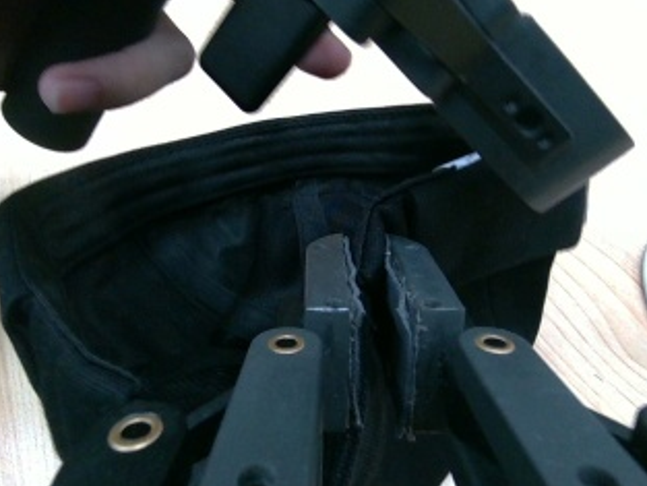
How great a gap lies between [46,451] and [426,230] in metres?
0.143

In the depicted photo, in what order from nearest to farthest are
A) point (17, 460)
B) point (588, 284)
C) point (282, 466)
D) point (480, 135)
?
point (282, 466) < point (480, 135) < point (17, 460) < point (588, 284)

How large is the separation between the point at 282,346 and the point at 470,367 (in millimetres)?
29

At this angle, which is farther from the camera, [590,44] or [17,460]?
[590,44]

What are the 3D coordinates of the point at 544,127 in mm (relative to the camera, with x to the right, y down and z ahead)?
(45, -23, 90)

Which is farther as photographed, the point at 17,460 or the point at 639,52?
the point at 639,52

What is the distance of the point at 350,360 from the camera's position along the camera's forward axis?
0.077 metres

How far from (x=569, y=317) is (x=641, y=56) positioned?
0.272 meters

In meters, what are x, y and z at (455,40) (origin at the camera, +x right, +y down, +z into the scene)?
(0.022, -0.033, 0.074)

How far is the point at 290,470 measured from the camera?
0.158 feet

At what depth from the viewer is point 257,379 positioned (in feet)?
0.206

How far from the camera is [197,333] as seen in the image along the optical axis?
0.180 m

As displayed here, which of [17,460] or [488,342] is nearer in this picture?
[488,342]

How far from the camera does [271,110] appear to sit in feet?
0.973

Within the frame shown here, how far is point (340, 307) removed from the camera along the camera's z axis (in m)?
0.078

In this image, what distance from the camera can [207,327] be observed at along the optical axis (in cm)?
18.1

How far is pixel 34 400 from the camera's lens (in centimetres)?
16.0

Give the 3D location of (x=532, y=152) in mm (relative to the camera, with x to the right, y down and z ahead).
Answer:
(44, -19, 94)

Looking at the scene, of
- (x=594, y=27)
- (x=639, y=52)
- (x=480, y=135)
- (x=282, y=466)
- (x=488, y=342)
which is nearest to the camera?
(x=282, y=466)

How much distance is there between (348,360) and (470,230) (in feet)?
0.204

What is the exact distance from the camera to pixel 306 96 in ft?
1.007
